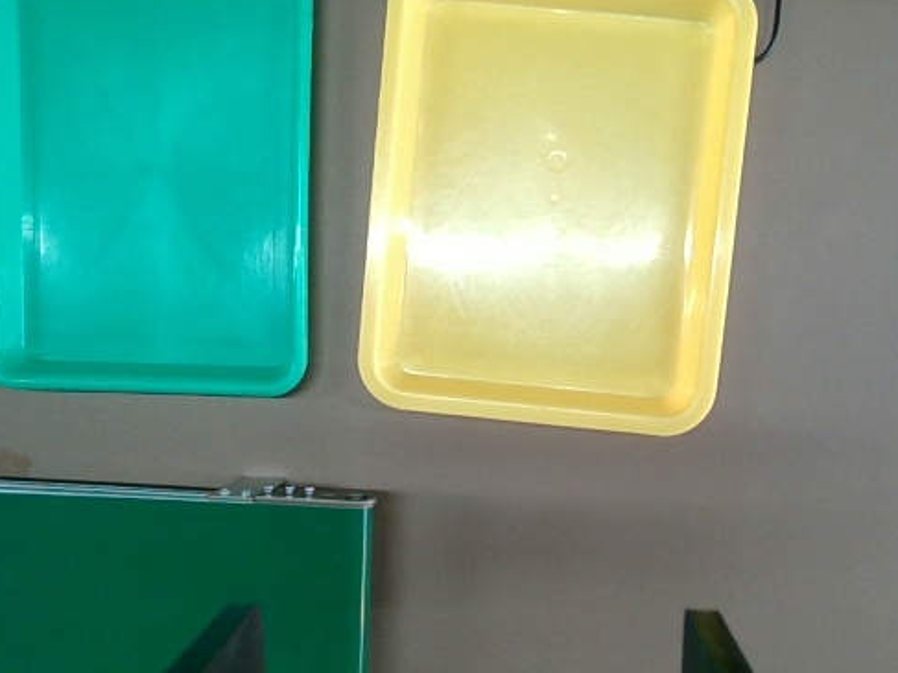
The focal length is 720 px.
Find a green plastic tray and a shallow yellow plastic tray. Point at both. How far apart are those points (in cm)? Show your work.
Green plastic tray: pixel (142, 59), depth: about 54.2 cm
Shallow yellow plastic tray: pixel (565, 104), depth: about 53.8 cm
Difference in the image plane: about 32.5 cm
Depth difference = 54.2 - 53.8 = 0.4 cm
Total distance = sqrt(difference in the image plane^2 + depth difference^2) = sqrt(32.5^2 + 0.4^2) = 32.5 cm
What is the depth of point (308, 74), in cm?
52.2
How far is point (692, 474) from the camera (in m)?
0.556
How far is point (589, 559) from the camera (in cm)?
56.2
